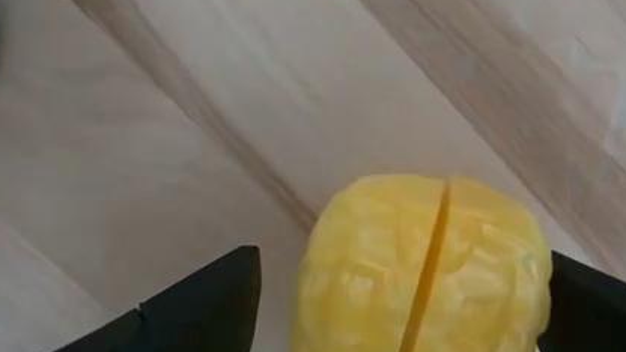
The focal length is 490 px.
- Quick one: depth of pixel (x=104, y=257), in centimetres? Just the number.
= 11.6
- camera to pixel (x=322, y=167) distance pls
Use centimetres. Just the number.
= 11.5
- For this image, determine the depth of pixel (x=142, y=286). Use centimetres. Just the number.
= 11.7
